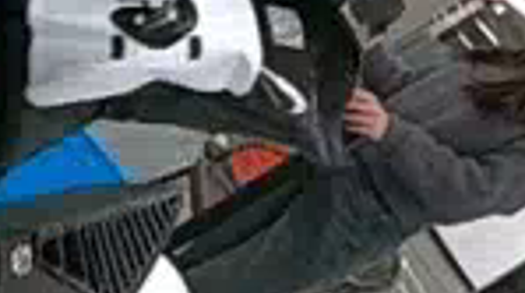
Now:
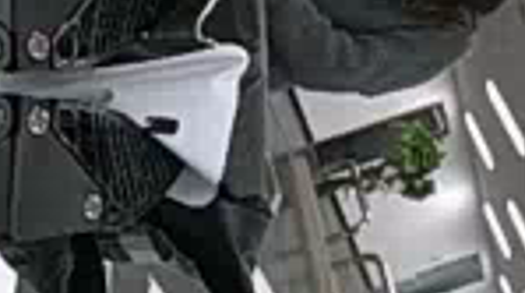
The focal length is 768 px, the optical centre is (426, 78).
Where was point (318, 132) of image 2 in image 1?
[477, 278]
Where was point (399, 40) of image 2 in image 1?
[522, 152]
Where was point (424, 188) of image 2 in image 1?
out of view
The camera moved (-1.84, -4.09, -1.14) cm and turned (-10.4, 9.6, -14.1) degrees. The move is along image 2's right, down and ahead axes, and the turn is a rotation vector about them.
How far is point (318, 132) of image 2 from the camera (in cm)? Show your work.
Match in image 1: (477, 278)
Lens distortion: small
Without the rotation = (477, 278) rotated by (10.4, -9.6, 14.1) degrees = (317, 127)
Disparity in y = 127 - 132 = -5 px, too small to triangulate
Depth by eye ≈ 796.4 cm
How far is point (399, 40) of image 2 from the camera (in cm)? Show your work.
Match in image 1: (522, 152)
Lens distortion: small
Without the rotation = (522, 152) rotated by (10.4, -9.6, 14.1) degrees = (390, 19)
Disparity in y = 19 - 40 = -21 px
Pixels from centre = 19 - 78 = -59 px
Depth = (focal length * move down - pixels from centre * move ahead) / disparity = (768 * (-4.09) - (-59) * (-1.14)) / (-21) = (-3141.12 - 67.26) / (-21) = -3208.38 / (-21) = 152.8 cm
